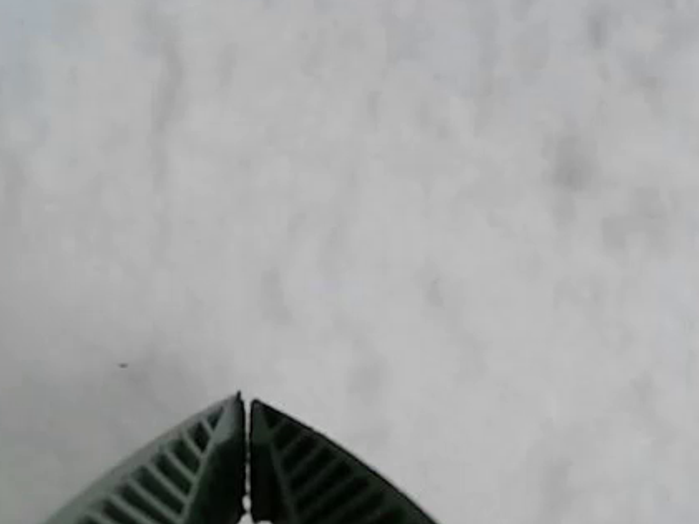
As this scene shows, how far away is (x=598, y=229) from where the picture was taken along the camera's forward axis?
150mm

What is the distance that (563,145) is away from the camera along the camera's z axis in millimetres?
153

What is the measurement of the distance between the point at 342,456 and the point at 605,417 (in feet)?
0.193

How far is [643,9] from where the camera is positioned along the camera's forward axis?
160mm

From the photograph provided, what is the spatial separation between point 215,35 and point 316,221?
4.5 centimetres

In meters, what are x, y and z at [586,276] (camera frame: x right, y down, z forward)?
(0.045, 0.003, 0.148)

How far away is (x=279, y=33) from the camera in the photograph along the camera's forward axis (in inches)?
6.09

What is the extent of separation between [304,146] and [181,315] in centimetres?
4.1

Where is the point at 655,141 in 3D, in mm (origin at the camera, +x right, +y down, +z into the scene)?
(60, -24, 154)

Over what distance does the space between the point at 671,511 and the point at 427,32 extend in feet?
0.337

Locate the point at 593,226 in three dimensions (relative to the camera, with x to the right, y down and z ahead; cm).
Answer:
(4.7, -0.7, 15.0)

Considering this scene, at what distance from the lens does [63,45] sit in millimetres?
151

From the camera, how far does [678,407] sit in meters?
0.144

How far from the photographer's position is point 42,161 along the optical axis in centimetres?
14.6

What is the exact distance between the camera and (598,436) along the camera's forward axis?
142 mm

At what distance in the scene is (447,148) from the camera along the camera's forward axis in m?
0.152

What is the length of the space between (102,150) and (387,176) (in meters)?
0.057
